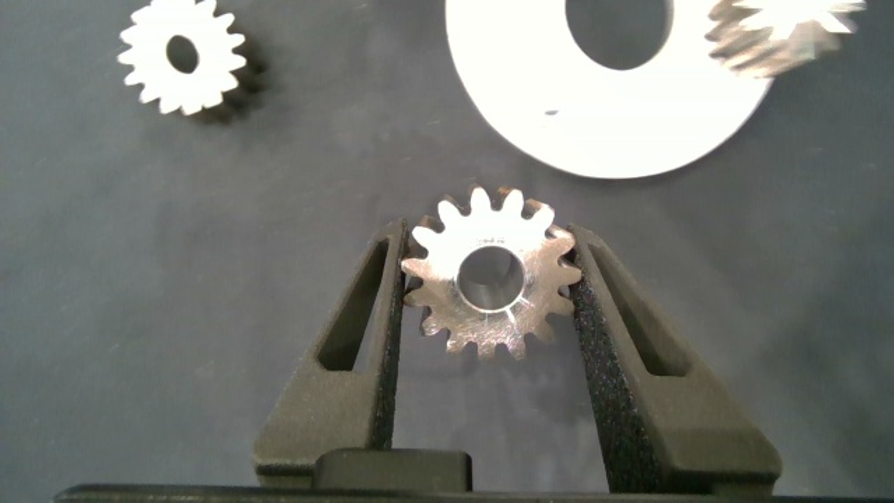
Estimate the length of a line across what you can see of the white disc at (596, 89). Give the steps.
Physical span: about 12.4 cm
Edge pixels: (467, 89), (767, 89)
Span in pixels = 767 - 467 = 300 px
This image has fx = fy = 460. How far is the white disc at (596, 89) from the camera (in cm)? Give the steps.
Depth = focal length * physical span / span in pixels = 460 * 12.4 / 300 = 19.0 cm
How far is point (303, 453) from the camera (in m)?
0.064
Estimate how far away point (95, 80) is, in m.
0.184
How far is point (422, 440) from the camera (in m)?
0.202
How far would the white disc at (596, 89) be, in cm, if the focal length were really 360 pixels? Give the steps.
Depth = focal length * physical span / span in pixels = 360 * 12.4 / 300 = 14.9 cm
